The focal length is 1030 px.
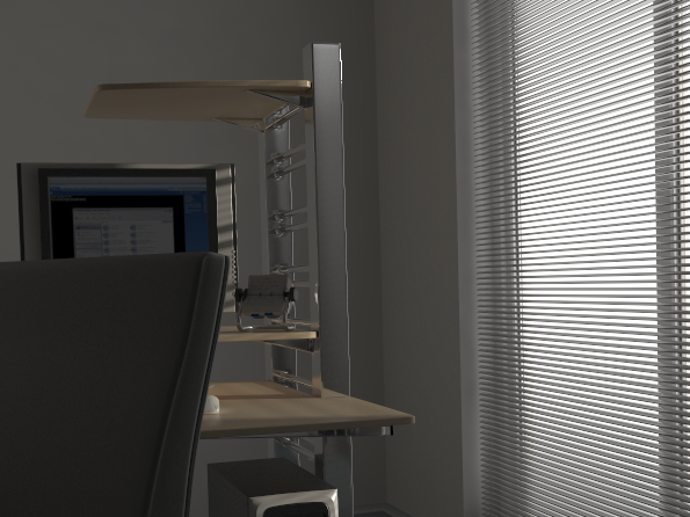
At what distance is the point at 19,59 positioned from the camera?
403cm

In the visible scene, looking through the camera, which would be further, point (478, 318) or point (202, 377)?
point (478, 318)

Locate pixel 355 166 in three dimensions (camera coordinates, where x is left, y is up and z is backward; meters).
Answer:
(-0.05, 0.39, -4.45)

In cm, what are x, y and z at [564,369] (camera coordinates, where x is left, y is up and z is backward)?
(-73, -37, -337)

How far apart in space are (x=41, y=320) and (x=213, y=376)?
9.38 ft

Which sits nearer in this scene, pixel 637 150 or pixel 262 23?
pixel 637 150

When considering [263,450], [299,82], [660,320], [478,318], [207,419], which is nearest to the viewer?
[207,419]

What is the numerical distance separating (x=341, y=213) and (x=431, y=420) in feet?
5.64

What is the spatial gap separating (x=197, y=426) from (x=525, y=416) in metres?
2.29

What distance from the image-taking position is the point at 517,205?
3407mm

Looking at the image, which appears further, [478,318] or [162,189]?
[478,318]

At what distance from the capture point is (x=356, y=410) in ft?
7.05

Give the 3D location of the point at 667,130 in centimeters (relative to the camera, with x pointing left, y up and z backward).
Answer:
(-88, 35, -280)

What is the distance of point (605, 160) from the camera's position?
3.13 metres

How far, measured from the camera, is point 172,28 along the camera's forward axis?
4.22 meters

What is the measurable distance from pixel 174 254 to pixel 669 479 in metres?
1.81

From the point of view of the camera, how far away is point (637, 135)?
9.25 ft

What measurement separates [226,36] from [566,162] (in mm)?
1750

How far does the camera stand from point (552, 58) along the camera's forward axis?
325cm

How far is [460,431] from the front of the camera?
3.71 m

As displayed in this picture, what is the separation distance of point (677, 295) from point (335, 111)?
0.99 meters

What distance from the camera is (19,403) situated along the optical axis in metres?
1.36

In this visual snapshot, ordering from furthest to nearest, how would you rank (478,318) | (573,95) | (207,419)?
(478,318), (573,95), (207,419)
